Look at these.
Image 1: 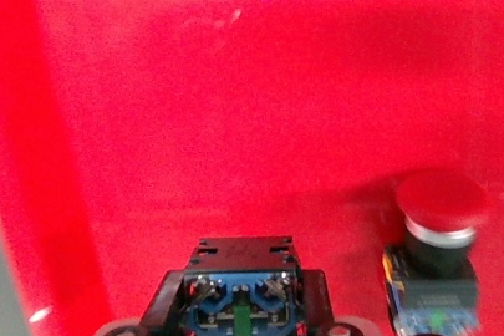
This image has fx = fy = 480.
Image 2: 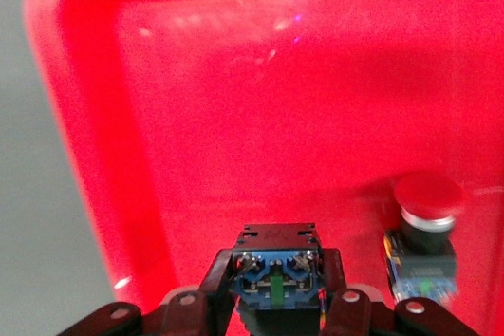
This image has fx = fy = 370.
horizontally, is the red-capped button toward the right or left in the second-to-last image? right
